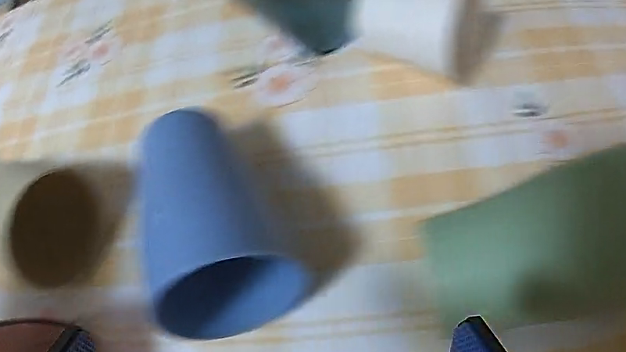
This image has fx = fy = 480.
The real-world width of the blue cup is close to 6.1 cm.
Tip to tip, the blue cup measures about 11.8 cm.
